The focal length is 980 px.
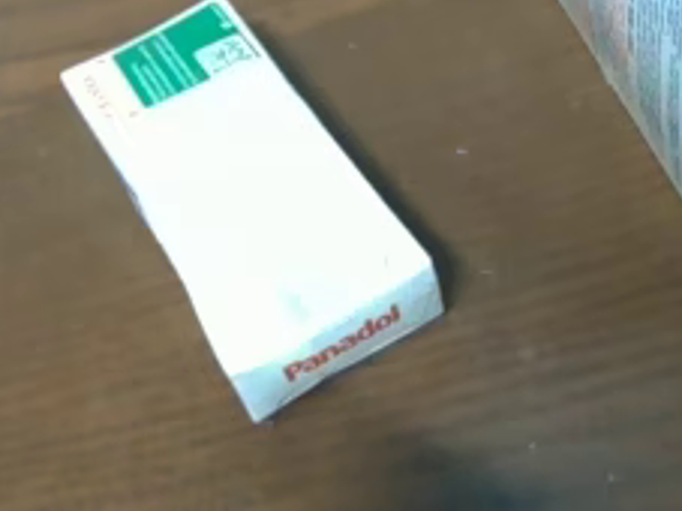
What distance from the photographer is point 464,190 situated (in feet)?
0.827

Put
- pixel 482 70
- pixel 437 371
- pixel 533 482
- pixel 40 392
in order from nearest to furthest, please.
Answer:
pixel 533 482
pixel 437 371
pixel 40 392
pixel 482 70

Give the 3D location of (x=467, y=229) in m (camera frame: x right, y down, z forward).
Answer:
(0.032, -0.006, 0.245)

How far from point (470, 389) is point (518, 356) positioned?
0.044 feet

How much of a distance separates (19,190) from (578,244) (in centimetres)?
16.2

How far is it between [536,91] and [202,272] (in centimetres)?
10.7

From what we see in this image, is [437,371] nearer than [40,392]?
Yes

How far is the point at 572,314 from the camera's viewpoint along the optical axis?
22.4 cm

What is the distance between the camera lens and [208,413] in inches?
9.16

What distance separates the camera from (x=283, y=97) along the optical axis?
25.0 cm

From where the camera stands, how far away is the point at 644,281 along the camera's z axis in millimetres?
224

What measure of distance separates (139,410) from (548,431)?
9.8cm

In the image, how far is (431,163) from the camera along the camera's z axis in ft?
0.854

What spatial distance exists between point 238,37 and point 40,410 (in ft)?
0.362

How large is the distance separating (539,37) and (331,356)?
119mm

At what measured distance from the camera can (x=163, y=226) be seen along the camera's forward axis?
0.234 meters

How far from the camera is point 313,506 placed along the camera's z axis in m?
0.212

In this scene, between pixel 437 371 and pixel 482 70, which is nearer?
pixel 437 371

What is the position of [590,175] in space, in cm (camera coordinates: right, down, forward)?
(6.4, -2.0, 24.6)

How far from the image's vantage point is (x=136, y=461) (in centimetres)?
23.0

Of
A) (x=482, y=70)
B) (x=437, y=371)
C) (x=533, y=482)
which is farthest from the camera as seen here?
(x=482, y=70)

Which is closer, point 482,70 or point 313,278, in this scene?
point 313,278

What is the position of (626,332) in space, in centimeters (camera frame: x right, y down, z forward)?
(6.5, 1.8, 21.8)
